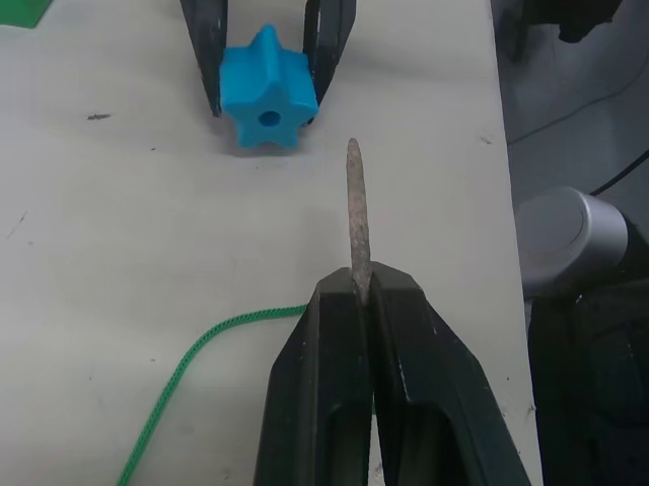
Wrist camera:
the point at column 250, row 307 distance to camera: 0.12 meters
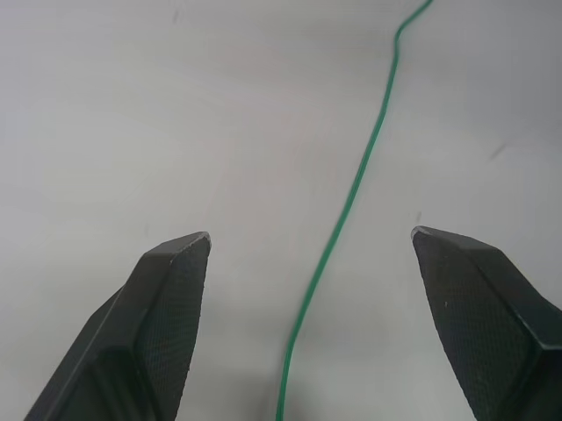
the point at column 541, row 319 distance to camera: 0.06 meters
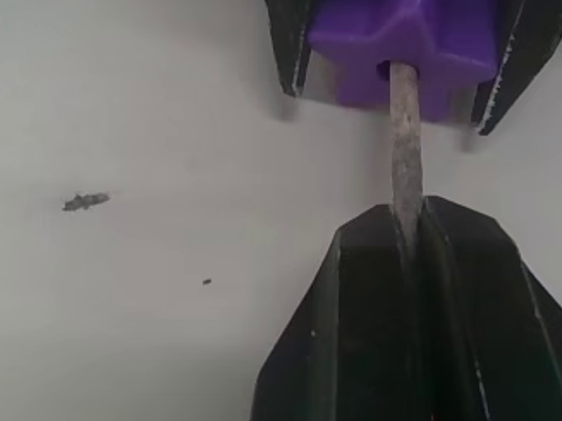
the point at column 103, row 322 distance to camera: 0.11 meters
